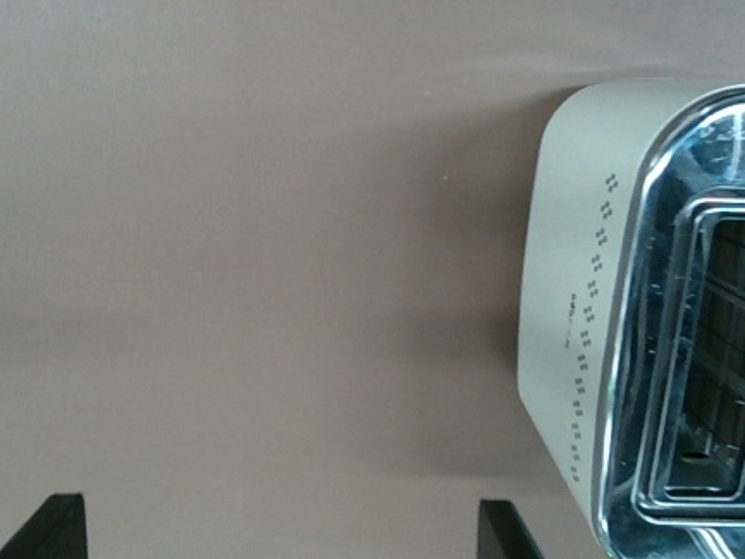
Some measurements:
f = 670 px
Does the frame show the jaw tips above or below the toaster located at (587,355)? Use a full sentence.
The jaw tips appear below the toaster located at (587,355) in the frame.
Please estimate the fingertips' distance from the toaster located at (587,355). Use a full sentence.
Distance from the claw tips to the toaster located at (587,355) is estimated at 8.7 in.
